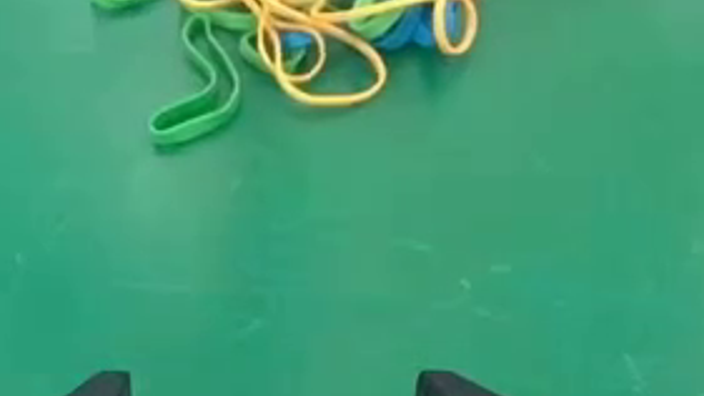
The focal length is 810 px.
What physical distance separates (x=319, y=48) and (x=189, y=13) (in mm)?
65

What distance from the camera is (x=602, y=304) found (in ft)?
0.82

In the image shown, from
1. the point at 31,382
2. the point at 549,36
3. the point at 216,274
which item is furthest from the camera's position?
the point at 549,36

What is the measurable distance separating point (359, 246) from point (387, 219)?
0.048 feet

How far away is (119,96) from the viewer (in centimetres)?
30.7

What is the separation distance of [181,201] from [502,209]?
10.5cm

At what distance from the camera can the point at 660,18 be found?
0.34 m

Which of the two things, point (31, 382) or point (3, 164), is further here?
point (3, 164)

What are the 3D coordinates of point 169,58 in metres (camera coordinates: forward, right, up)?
(0.323, -0.073, 0.056)

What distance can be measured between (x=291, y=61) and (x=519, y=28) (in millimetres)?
91

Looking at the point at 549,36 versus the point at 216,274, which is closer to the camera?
the point at 216,274

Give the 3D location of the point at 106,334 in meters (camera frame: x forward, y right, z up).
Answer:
(0.234, -0.074, -0.041)

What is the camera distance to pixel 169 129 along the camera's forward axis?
0.29 m

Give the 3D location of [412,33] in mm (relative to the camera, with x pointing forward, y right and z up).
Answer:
(318, 20, 60)

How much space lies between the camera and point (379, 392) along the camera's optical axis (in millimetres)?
226

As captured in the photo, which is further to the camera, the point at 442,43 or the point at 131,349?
the point at 442,43

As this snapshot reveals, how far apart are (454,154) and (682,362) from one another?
0.10 meters

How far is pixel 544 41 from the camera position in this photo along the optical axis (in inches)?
13.15

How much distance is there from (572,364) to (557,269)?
33mm

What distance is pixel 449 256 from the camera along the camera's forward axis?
0.26 metres

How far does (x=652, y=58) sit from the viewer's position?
1.075ft

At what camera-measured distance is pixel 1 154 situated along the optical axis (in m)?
0.28

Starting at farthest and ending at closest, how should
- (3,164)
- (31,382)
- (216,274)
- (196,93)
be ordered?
1. (196,93)
2. (3,164)
3. (216,274)
4. (31,382)
